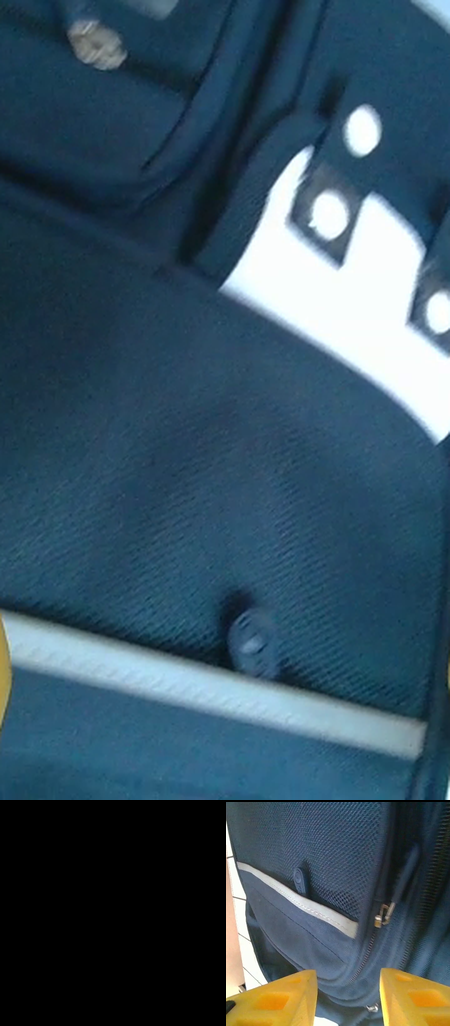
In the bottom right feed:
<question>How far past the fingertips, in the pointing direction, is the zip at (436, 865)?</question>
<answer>1 inch in the pointing direction.</answer>
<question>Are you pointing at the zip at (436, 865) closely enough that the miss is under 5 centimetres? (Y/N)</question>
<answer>N.</answer>
